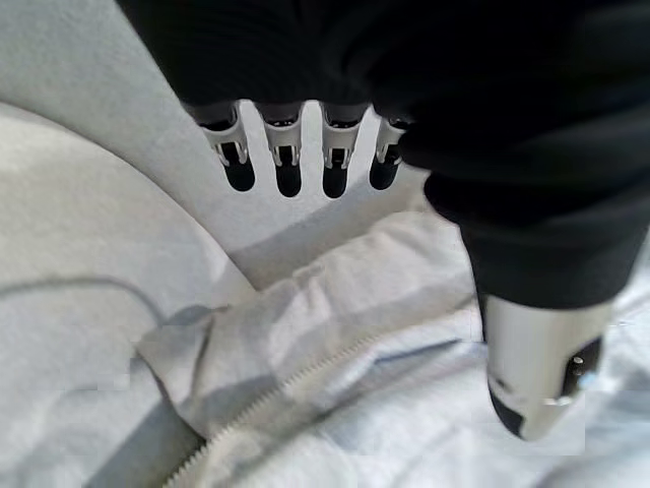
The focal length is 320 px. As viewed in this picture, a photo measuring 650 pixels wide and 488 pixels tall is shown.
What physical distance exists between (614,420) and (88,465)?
23.3cm

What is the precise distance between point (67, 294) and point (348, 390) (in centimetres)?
14.8

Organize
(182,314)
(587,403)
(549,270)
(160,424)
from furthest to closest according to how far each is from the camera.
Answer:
(182,314)
(160,424)
(587,403)
(549,270)

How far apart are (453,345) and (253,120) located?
235mm

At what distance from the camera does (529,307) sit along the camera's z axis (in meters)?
0.063

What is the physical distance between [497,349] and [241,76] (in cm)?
8.5

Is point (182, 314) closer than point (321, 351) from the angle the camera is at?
No

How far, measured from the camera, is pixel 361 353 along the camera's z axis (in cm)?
16.0

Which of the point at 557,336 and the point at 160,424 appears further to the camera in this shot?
the point at 160,424

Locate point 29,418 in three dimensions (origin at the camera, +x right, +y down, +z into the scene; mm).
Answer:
(-123, 64, 129)

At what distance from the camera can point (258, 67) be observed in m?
0.067

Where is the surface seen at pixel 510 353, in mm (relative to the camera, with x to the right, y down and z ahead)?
(41, 21, 73)

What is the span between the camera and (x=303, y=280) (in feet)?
0.722

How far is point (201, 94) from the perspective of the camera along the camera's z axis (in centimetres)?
7.7

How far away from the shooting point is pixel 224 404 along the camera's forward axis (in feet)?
0.601

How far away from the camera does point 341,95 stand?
7.4cm

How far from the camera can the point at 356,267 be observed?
20.4 cm

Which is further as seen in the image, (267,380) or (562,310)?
(267,380)

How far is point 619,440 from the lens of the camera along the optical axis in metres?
0.145

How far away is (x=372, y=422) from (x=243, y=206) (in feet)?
0.802

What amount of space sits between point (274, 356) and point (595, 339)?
156 millimetres

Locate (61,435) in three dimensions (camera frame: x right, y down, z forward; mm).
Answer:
(-115, 74, 135)

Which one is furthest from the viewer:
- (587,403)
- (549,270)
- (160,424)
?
(160,424)
